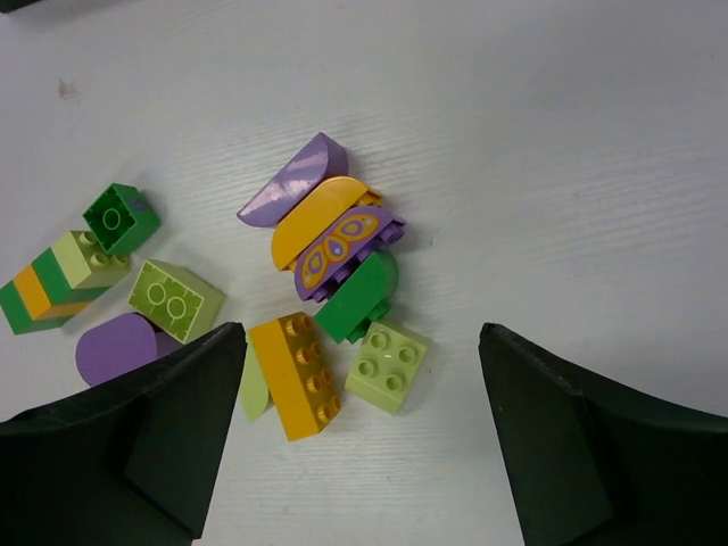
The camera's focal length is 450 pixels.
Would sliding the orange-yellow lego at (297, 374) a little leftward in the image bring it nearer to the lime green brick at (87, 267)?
yes

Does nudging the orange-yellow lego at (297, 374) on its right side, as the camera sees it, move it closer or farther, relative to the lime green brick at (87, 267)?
closer

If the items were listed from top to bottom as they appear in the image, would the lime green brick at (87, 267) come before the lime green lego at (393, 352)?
yes

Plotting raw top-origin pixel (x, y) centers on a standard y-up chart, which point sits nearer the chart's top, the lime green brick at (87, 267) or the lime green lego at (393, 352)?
the lime green lego

